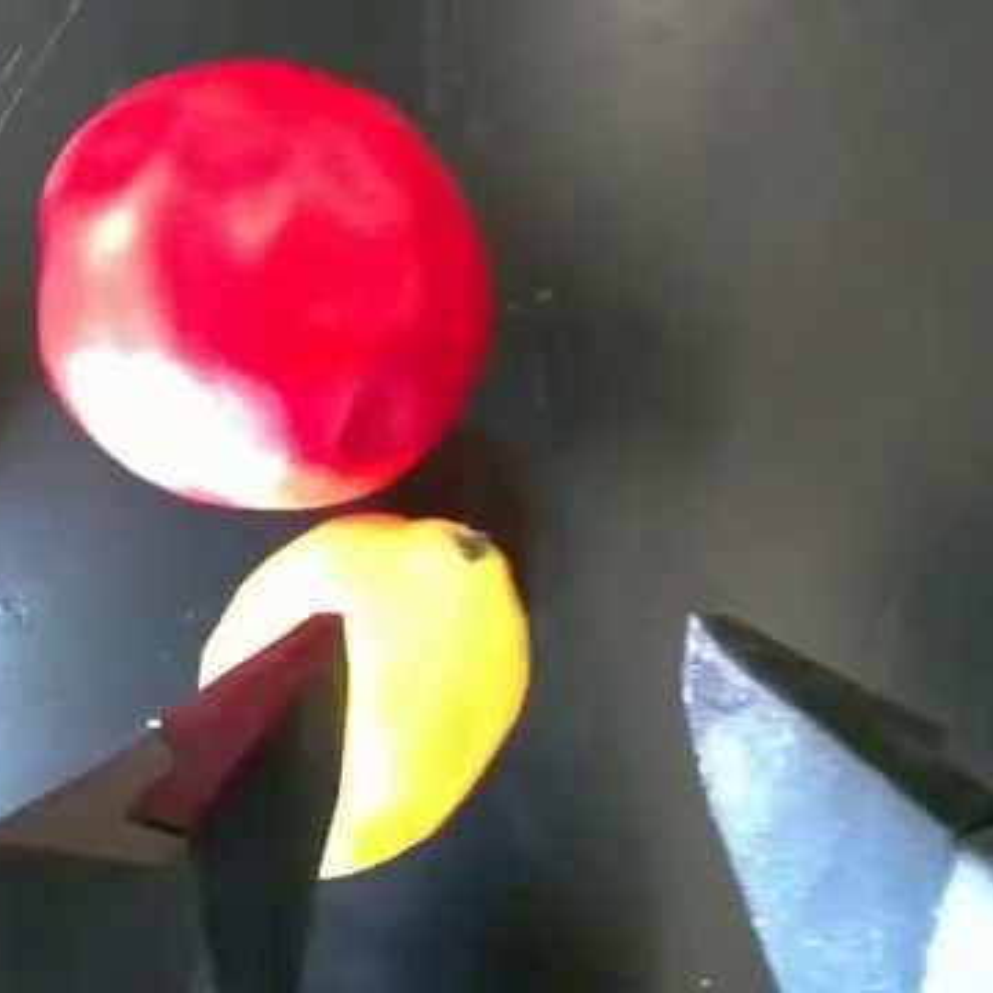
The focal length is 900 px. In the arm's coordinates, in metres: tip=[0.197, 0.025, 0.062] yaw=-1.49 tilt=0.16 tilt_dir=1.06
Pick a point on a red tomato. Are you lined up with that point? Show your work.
Red tomato: pixel (266, 299)
Going straight down, the gripper lands at: (548, 510)
Gap right in the image ≈ -0.035 m
Gap up in the image ≈ 0.043 m
Image right, in the arm's axes = (cos(yaw), sin(yaw)) = (cos(-1.49), sin(-1.49)) = (0.081, -0.997)
Image up, in the arm's axes = (-sin(yaw), cos(yaw)) = (0.997, 0.081)
Move = gap right × image right + gap up × image up = -0.035 × (0.081, -0.997) + 0.043 × (0.997, 0.081) = (0.040, 0.038) m
Target = tip + move = (0.197, 0.025) + (0.040, 0.038) = (0.237, 0.063) m
Length of the move = √(0.040² + 0.038²) = 0.055 m
Lined up (within 0.02 m)? 0.055 ≥ 0.02, so no
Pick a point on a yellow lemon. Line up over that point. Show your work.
Yellow lemon: pixel (415, 577)
Going straight down, the gripper lands at: (548, 510)
Gap right in the image ≈ -0.020 m
Gap up in the image ≈ 0.000 m
Image right, in the arm's axes = (cos(yaw), sin(yaw)) = (cos(-1.49), sin(-1.49)) = (0.081, -0.997)
Image up, in the arm's axes = (-sin(yaw), cos(yaw)) = (0.997, 0.081)
Move = gap right × image right + gap up × image up = -0.020 × (0.081, -0.997) + 0.000 × (0.997, 0.081) = (-0.002, 0.020) m
Target = tip + move = (0.197, 0.025) + (-0.002, 0.020) = (0.195, 0.045) m
Length of the move = √((-0.002)² + 0.020²) = 0.02010 m
Lined up already (within 0.02 m)? 0.02010 ≥ 0.02, so no
